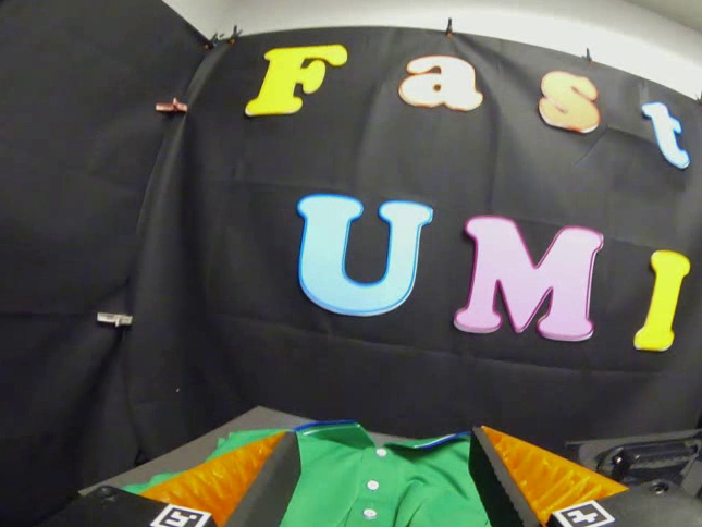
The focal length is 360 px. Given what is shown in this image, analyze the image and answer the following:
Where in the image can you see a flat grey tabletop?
[195,455]

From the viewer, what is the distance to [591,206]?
91.2 centimetres

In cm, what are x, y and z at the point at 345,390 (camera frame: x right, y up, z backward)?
(-2.4, -44.4, -103.2)

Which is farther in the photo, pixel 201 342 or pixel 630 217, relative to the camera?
pixel 201 342

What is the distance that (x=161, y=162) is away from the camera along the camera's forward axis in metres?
1.32

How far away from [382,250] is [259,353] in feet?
1.82

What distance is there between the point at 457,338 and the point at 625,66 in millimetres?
1456

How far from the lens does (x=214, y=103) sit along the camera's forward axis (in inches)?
52.11

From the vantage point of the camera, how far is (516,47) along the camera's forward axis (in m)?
1.02

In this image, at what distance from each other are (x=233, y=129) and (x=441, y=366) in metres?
1.23

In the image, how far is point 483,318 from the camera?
3.094 ft

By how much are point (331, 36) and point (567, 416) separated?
1.85 m

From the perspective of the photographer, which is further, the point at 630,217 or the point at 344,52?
the point at 344,52

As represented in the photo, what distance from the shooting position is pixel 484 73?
3.377 ft

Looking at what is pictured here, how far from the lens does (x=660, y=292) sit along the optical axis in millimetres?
809

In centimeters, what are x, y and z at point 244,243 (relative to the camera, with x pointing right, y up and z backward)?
(-36.5, 8.1, -118.1)

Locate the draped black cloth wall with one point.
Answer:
(41,248)

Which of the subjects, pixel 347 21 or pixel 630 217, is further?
pixel 347 21

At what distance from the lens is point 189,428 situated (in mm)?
1221
